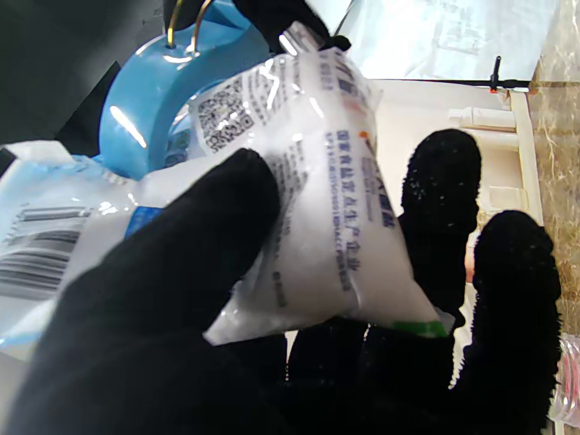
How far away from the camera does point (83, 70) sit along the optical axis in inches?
93.20

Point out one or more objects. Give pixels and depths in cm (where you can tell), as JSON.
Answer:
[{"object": "white tray", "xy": [509, 151], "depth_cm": 77.3}, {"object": "funnel", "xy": [153, 102]}, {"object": "bag", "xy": [304, 200]}]

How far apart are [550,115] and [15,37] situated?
8.895ft

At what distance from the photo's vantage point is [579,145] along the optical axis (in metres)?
0.454

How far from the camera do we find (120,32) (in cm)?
251.9

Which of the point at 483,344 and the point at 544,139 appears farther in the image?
the point at 544,139

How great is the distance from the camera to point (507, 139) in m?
0.788

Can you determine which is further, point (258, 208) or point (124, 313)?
point (258, 208)

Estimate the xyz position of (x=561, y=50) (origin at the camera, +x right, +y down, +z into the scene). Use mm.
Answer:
(487, -300, 571)

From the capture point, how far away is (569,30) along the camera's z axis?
1.774 ft

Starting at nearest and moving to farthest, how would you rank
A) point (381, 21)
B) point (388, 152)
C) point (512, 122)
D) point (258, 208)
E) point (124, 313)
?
point (124, 313)
point (258, 208)
point (512, 122)
point (388, 152)
point (381, 21)

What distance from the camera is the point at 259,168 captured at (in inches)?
3.56

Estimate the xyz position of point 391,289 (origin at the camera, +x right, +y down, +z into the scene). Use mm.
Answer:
(25, 18, 82)

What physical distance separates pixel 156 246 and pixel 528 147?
83.4 cm

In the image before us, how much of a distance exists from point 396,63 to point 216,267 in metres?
2.753

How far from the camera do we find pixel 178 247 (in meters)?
0.070

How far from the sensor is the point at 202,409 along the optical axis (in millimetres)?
53

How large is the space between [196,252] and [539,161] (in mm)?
742
